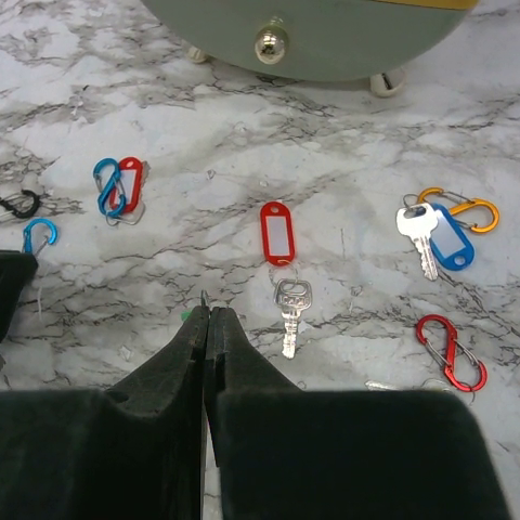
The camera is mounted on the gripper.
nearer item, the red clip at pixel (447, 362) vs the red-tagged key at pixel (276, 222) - The red clip.
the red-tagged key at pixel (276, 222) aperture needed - 2.1 centimeters.
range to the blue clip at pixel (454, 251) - 27.6 centimeters.
